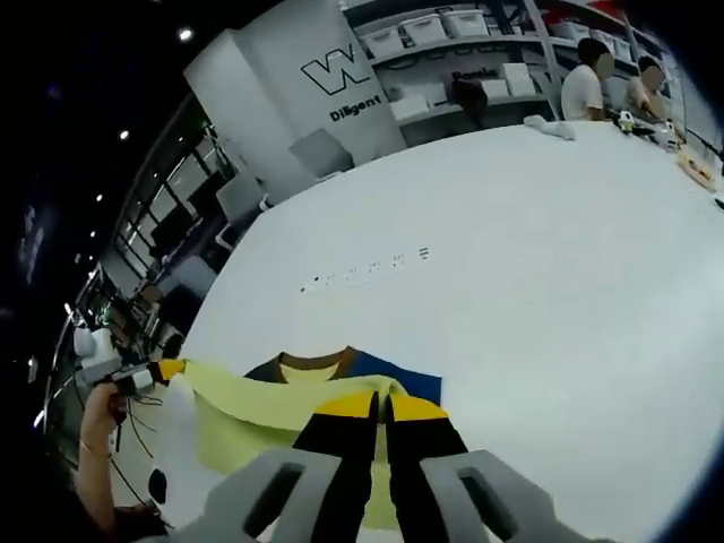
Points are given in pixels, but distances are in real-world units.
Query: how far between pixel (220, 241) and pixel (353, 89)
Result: Around 190.3 cm.
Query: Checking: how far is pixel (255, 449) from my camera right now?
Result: It's 20.5 cm away.
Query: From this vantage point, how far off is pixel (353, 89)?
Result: Close to 174.3 cm.
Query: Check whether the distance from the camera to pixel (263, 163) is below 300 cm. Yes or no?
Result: yes
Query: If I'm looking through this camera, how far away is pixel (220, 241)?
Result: The camera is 177.3 cm from pixel (220, 241).
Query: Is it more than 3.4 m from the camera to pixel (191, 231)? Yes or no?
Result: no
